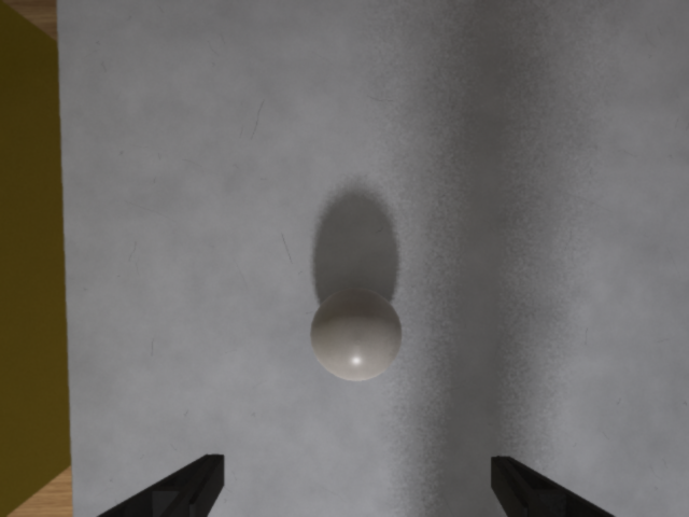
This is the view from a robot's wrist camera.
**Question:** Camera distance of the ball at (355, 334)? Reply in plain English.
**Answer:** 11.7 inches from the camera.

**Question:** Camera distance of point (240, 224)? Reply in plain English.
**Answer:** 14.2 inches from the camera.

**Question:** Camera distance of point (331, 136)? Reply in plain English.
**Answer:** 14.2 inches from the camera.

**Question:** Camera distance of point (251, 368)? Reply in plain English.
**Answer:** 14.3 inches from the camera.

